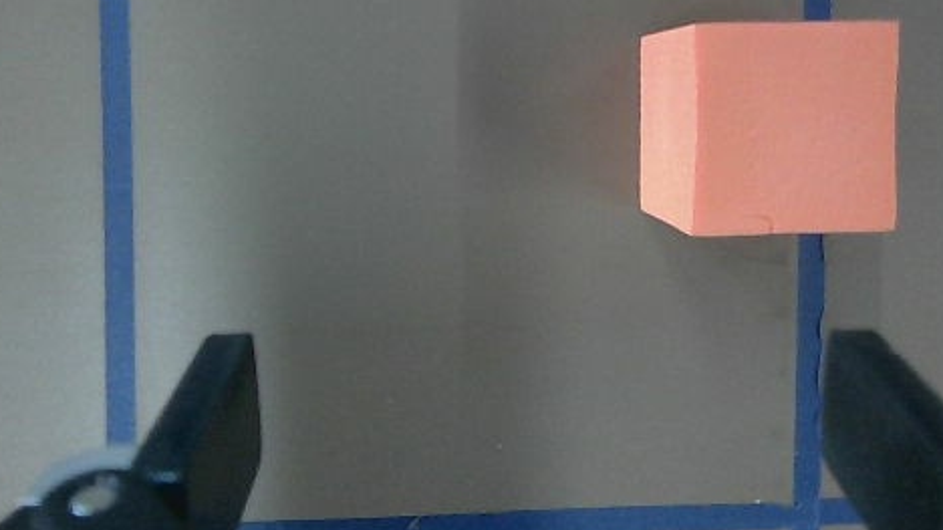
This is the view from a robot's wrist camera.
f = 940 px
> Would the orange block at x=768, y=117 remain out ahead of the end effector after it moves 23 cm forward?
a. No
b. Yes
a
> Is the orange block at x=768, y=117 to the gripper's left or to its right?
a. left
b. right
b
